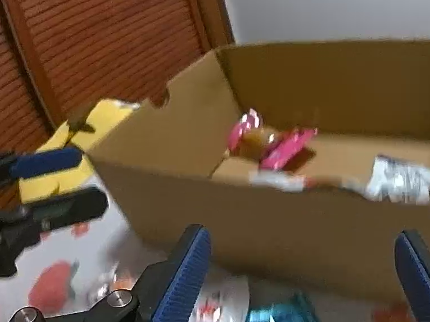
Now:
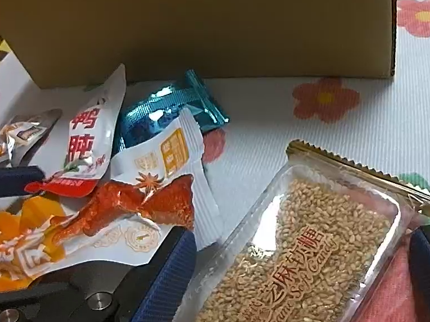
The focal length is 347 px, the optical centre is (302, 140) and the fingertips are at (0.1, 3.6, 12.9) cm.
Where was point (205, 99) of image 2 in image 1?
[309, 316]
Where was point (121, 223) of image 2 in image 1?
out of view
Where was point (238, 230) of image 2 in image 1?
out of view
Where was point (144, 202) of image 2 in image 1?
out of view
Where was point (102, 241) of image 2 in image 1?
out of view
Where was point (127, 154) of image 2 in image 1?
out of view
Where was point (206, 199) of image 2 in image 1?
out of view
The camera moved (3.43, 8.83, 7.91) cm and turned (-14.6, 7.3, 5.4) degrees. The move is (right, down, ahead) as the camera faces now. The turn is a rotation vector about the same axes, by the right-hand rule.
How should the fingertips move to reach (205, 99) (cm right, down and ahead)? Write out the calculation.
In image 1: (309, 316)
Lens distortion: too large to triangulate
Depth by eye ≈ 17.5 cm
Right of the camera = (x − centre x) × depth / focal length = (205 − 302) × 17.5 / 347 = -4.9 cm
Down from the camera = (y − centre y) × depth / focal length = (99 − 140) × 17.5 / 347 = -2.1 cm
Offset = (right, down, depth) − fingertips = (-4.9, -2.1, 17.5) − (0.1, 3.6, 12.9) = (-5.0, -5.7, 4.6) cm
Would closing now pinch that exact spot? no
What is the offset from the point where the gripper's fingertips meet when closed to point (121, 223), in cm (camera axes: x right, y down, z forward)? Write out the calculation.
In image 1: out of view, so can't triangulate
Depth by eye ≈ 13.1 cm
Right of the camera ≈ -7.7 cm
Down from the camera ≈ 3.5 cm
Offset = (right, down, depth) − fingertips = (-7.7, 3.5, 13.1) − (0.1, 3.6, 12.9) = (-7.8, -0.1, 0.2) cm
Would closing now pinch that exact spot? no
